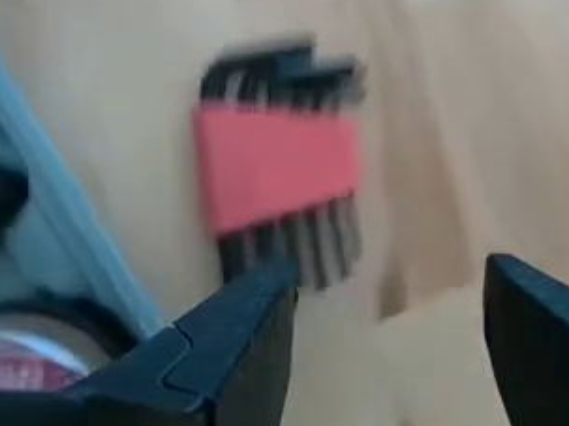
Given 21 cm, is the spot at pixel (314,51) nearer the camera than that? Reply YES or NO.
YES
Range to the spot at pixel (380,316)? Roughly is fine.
Estimated at 14 cm.
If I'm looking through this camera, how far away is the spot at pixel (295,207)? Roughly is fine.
The camera is 14 cm from the spot at pixel (295,207).
